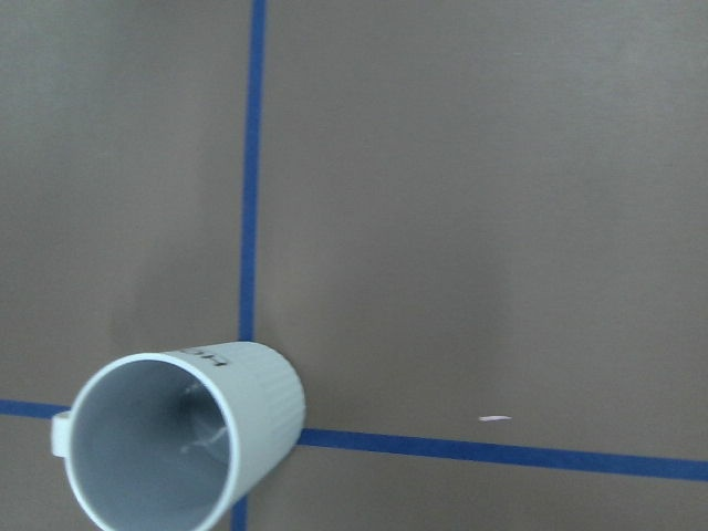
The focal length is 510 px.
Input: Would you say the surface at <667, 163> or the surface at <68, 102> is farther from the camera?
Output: the surface at <68, 102>
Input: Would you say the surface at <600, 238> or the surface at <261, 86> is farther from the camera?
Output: the surface at <261, 86>
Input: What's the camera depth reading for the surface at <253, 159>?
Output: The surface at <253, 159> sits about 324mm away.
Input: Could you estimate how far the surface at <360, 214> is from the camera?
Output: Roughly 306mm from the viewpoint.
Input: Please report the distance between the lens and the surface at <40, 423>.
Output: Depth: 348mm.
